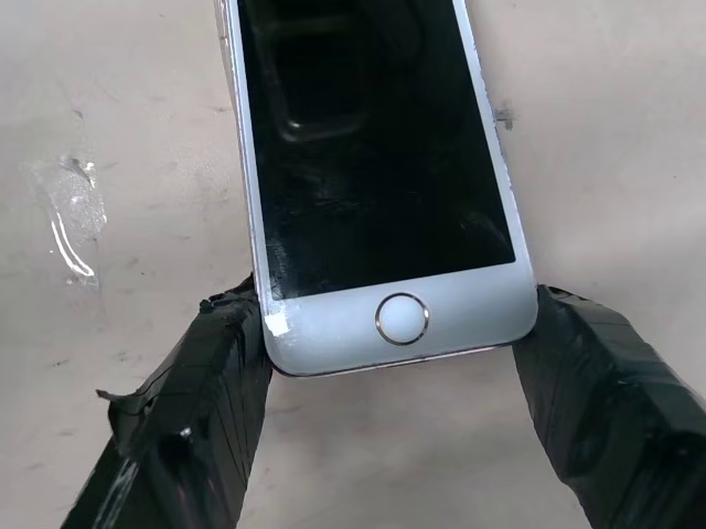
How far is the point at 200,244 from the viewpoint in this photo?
109 millimetres

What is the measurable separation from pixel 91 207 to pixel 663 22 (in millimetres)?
160

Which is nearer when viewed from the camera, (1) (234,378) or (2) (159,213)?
(1) (234,378)

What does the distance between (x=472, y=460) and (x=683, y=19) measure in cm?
13.0

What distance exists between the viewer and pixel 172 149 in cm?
11.1

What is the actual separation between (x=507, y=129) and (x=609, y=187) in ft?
0.10

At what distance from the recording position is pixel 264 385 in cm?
8.8

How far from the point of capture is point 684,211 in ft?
0.37

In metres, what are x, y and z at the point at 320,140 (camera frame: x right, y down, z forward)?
(-0.006, -0.026, 0.092)

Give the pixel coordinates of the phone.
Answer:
(371, 153)

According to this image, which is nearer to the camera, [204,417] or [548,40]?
[204,417]

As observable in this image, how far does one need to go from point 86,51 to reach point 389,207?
0.09 m

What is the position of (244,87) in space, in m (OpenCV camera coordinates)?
(-0.023, -0.039, 0.096)

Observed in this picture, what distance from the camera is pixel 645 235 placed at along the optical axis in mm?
111

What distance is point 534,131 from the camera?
0.11m

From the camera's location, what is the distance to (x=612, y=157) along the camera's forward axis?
0.11 m

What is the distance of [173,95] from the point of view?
4.40 inches

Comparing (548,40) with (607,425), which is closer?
(607,425)
